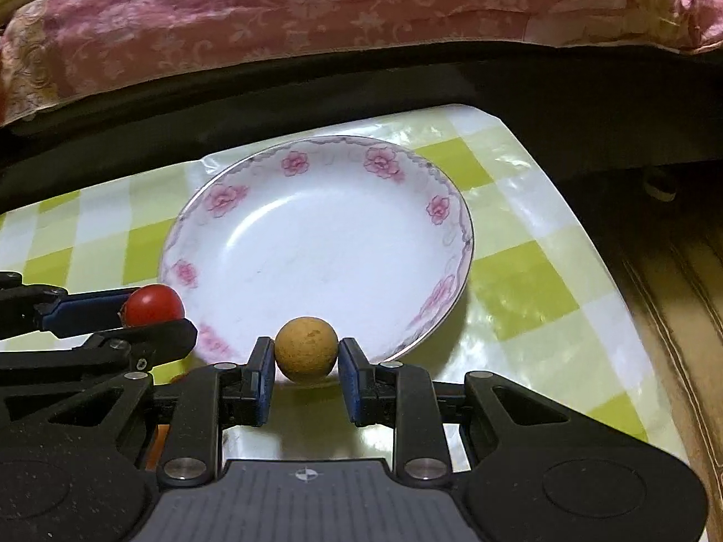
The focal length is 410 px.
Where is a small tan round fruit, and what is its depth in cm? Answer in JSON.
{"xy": [306, 348], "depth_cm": 13.6}
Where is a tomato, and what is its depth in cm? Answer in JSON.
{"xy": [154, 305], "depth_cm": 16.7}
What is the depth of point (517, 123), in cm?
33.7
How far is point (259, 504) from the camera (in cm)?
4.7
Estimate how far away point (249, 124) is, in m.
0.33
